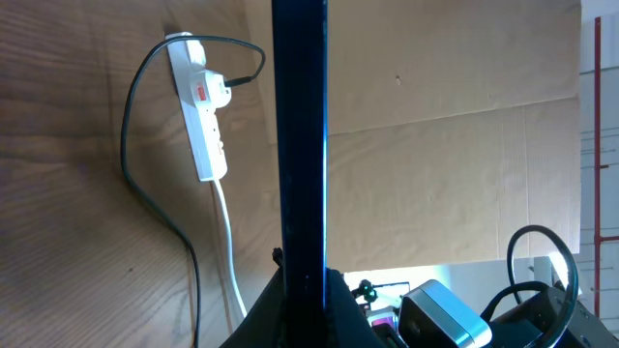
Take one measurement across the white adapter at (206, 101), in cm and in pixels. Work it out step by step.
Real size ≈ 19.4 cm
Endpoints: (191, 41), (224, 174)
Size in pixels = sqrt((224 - 191)^2 + (174 - 41)^2) = 137 px
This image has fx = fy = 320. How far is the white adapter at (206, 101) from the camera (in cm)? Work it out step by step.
Depth = focal length * real size / size in pixels = 320 * 19.4 / 137 = 45.3 cm
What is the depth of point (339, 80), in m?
0.840
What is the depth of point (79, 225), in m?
0.252
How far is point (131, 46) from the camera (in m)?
0.347
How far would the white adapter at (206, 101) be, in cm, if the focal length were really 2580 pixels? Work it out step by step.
Depth = focal length * real size / size in pixels = 2580 * 19.4 / 137 = 365.3 cm
